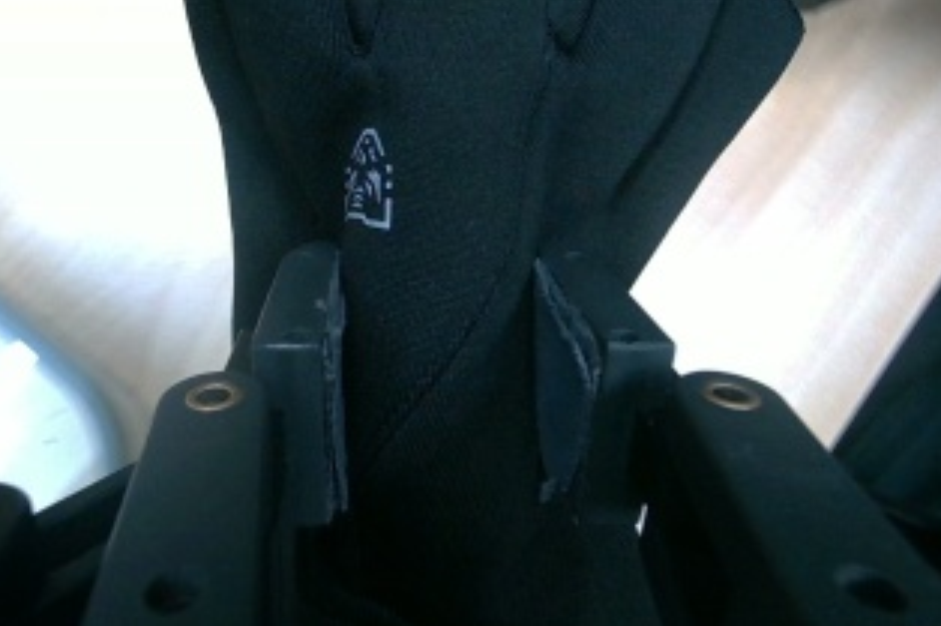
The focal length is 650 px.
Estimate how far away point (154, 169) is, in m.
0.27
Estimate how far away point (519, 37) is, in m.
0.09
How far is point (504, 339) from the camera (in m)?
0.10
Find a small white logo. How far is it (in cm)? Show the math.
Position in the image: (370, 184)
Edge pixels: (368, 130), (368, 226)
Apparent size = 226 − 130 = 96 px
Actual size ≈ 1.3 cm
Depth = focal length × actual size / apparent size = 650 × 1.3 / 96 = 8.8 cm
